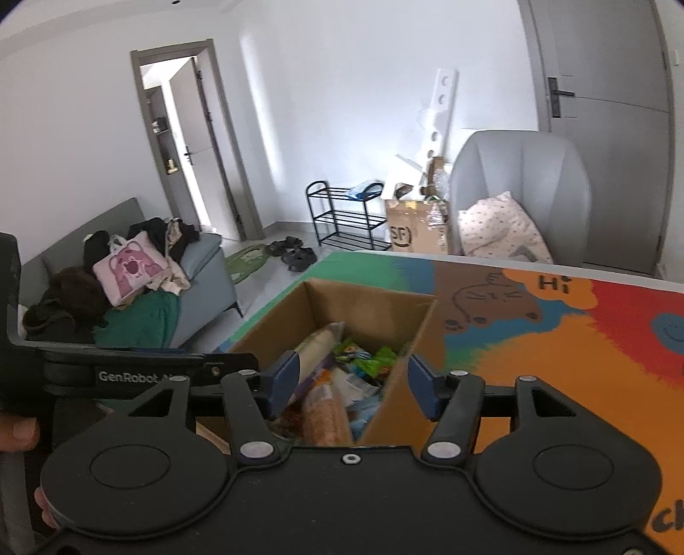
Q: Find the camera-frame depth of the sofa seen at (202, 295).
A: The sofa seen at (202, 295) sits about 1.61 meters away.
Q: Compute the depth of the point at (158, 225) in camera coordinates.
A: Estimated at 1.64 meters.
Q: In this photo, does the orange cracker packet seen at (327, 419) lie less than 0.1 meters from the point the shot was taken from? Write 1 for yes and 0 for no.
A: 0
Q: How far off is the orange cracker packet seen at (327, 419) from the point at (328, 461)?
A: They're about 0.20 meters apart.
